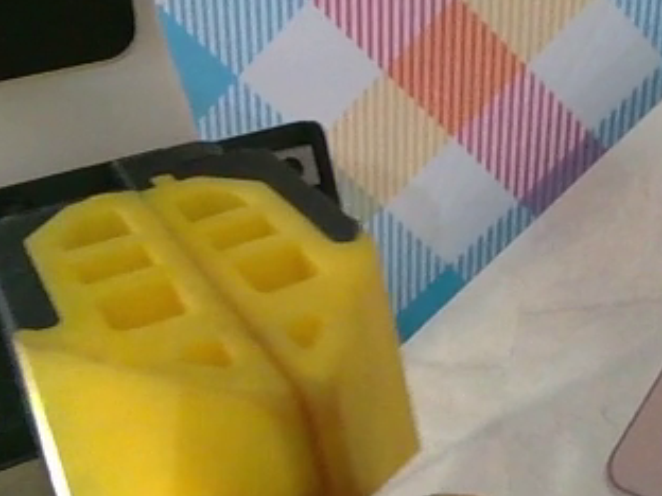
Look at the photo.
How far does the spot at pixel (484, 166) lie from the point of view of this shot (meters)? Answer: 0.756 m
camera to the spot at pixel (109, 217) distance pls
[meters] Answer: 0.129 m
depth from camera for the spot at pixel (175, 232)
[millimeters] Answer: 125 mm
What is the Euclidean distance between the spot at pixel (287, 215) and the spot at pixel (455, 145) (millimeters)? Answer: 635 mm
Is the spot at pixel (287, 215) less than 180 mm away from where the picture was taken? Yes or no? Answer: Yes
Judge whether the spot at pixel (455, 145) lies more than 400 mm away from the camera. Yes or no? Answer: Yes
